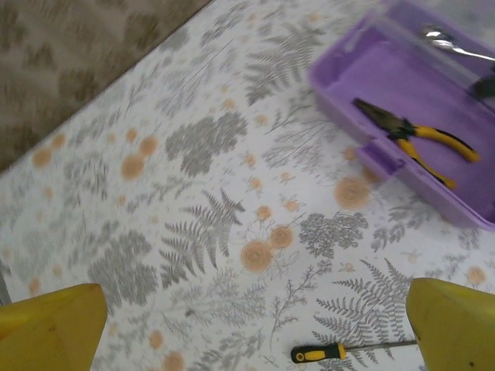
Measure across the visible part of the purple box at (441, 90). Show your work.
True size ~ 18.3 cm
Opposite edges: (382, 177), (476, 41)
Size in pixels = sqrt((476 - 382)**2 + (177 - 41)**2) = 165 px
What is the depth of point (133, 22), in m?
0.48
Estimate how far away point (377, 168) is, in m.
0.31
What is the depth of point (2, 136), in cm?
49.0
